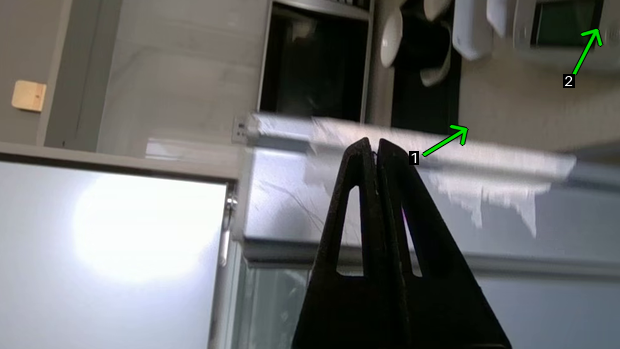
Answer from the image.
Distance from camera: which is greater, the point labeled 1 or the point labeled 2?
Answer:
The point labeled 1.
